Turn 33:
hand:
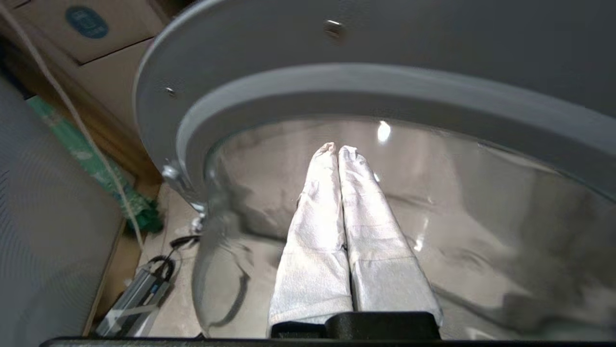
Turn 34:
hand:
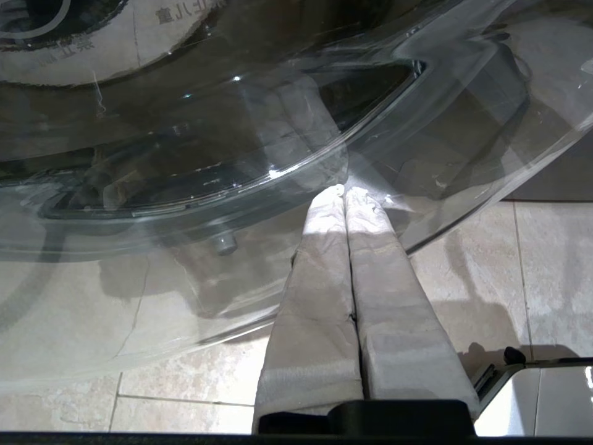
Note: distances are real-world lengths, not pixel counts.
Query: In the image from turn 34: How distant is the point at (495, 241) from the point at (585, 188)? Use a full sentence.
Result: The estimated distance from the point at (495, 241) to the point at (585, 188) is 176 mm.
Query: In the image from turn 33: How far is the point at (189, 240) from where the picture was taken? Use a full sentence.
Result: The camera sees the point at (189, 240) at a depth of 1071 mm.
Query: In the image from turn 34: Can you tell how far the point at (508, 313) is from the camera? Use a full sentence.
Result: The point at (508, 313) is at a depth of 682 mm.
